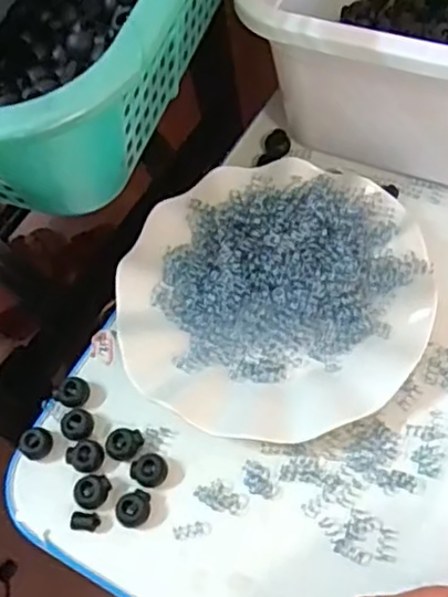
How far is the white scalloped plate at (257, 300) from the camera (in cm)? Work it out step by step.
Endpoints: (115, 300), (437, 300)
Actual size: about 19.3 cm
Apparent size = 437 - 115 = 322 px
Focal length: about 670 px
Distance = focal length * actual size / apparent size = 670 * 19.3 / 322 = 40.2 cm
